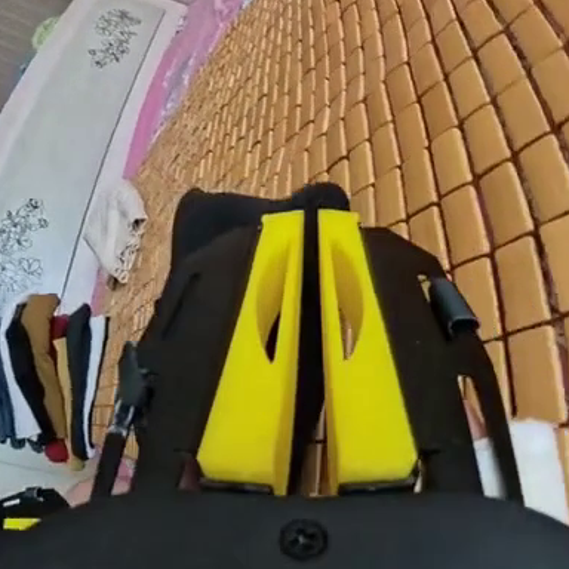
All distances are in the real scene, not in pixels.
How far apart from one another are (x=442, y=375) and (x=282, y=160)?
305 mm

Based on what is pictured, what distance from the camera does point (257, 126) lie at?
0.423 meters

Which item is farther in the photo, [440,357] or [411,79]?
[411,79]

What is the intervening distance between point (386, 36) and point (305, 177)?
0.399 ft

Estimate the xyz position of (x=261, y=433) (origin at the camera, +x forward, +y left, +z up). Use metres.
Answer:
(0.068, 0.004, -0.025)

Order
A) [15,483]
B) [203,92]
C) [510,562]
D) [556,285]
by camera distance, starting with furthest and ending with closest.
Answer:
[15,483]
[203,92]
[556,285]
[510,562]

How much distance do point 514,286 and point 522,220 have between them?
2.7 centimetres

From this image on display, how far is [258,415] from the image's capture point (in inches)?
2.75

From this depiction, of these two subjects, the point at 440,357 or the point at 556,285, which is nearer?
the point at 440,357

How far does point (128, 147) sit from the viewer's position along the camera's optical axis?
1275 mm

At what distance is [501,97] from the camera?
0.531ft

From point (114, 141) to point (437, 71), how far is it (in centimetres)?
128.7

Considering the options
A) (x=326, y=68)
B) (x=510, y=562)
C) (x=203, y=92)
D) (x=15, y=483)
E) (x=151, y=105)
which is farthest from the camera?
(x=151, y=105)

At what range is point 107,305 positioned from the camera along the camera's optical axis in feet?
2.978

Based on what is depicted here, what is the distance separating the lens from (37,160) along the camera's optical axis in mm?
1130

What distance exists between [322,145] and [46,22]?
5.712 feet

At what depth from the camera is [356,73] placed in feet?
0.924

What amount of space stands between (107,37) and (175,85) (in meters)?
0.580

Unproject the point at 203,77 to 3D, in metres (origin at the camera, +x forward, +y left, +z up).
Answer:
(0.736, 0.163, 0.397)

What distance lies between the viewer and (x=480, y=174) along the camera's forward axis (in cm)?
16.8

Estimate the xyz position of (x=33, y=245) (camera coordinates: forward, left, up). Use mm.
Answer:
(1072, 720, 91)

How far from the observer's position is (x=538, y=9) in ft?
0.477

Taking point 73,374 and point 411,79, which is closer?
point 411,79
